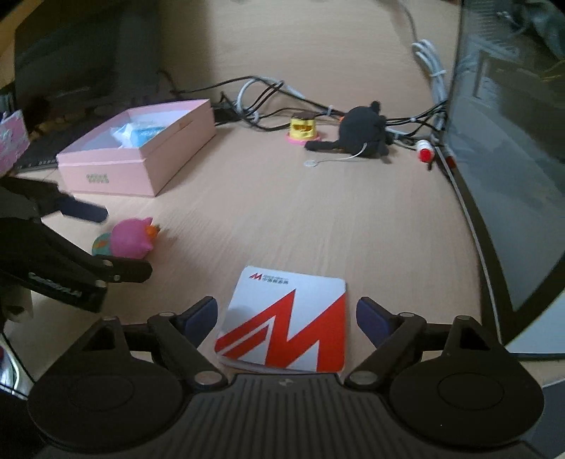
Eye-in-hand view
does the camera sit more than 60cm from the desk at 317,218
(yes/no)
no
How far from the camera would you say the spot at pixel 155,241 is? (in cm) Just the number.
23.6
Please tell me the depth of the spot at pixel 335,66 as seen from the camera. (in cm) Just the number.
40.1
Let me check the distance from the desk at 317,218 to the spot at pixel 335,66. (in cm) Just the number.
32.7
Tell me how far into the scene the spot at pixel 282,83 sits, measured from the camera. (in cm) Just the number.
42.0
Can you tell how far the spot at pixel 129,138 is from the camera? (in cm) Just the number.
32.5
